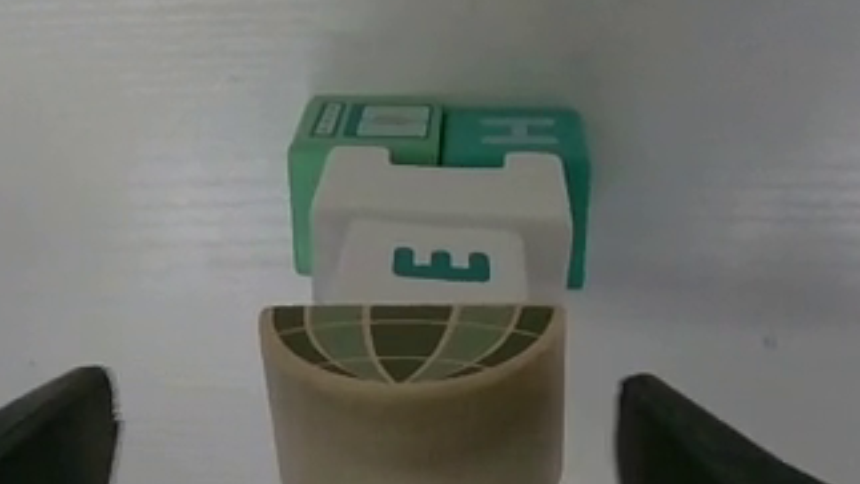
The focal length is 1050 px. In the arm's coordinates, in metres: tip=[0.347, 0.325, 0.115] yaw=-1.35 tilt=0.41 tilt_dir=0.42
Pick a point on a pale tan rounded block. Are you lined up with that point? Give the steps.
Pale tan rounded block: pixel (398, 469)
Spot straight below the gripper: (360, 397)
Gap right in the image ≈ 0.007 m
Gap up in the image ≈ -0.003 m
Image right, in the arm's axes = (cos(yaw), sin(yaw)) = (cos(-1.35), sin(-1.35)) = (0.219, -0.976)
Image up, in the arm's axes = (-sin(yaw), cos(yaw)) = (0.976, 0.219)
Move = gap right · image right + gap up · image up = 0.007 · (0.219, -0.976) + (-0.003) · (0.976, 0.219) = (-0.001, -0.007) m
Goal = tip + move = (0.347, 0.325) + (-0.001, -0.007) = (0.346, 0.318) m
Length of the move = √((-0.001)² + (-0.007)²) = 0.007 m
Lined up (within 0.02 m)? 0.007 < 0.02, so yes
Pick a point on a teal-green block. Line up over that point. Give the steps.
Teal-green block: pixel (480, 136)
Spot straight below the gripper: (360, 397)
Gap right in the image ≈ 0.015 m
Gap up in the image ≈ 0.011 m
Image right, in the arm's axes = (cos(yaw), sin(yaw)) = (cos(-1.35), sin(-1.35)) = (0.219, -0.976)
Image up, in the arm's axes = (-sin(yaw), cos(yaw)) = (0.976, 0.219)
Move = gap right · image right + gap up · image up = 0.015 · (0.219, -0.976) + 0.011 · (0.976, 0.219) = (0.014, -0.012) m
Goal = tip + move = (0.347, 0.325) + (0.014, -0.012) = (0.361, 0.313) m
Length of the move = √(0.014² + (-0.012)²) = 0.018 m
Already lined up (within 0.02 m)? 0.018 < 0.02, so yes
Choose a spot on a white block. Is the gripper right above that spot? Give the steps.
White block: pixel (517, 198)
Spot straight below the gripper: (360, 397)
Gap right in the image ≈ 0.022 m
Gap up in the image ≈ 0.011 m
Image right, in the arm's axes = (cos(yaw), sin(yaw)) = (cos(-1.35), sin(-1.35)) = (0.219, -0.976)
Image up, in the arm's axes = (-sin(yaw), cos(yaw)) = (0.976, 0.219)
Move = gap right · image right + gap up · image up = 0.022 · (0.219, -0.976) + 0.011 · (0.976, 0.219) = (0.016, -0.019) m
Goal = tip + move = (0.347, 0.325) + (0.016, -0.019) = (0.363, 0.306) m
Length of the move = √(0.016² + (-0.019)²) = 0.025 m
Lined up (within 0.02 m)? 0.025 ≥ 0.02, so no
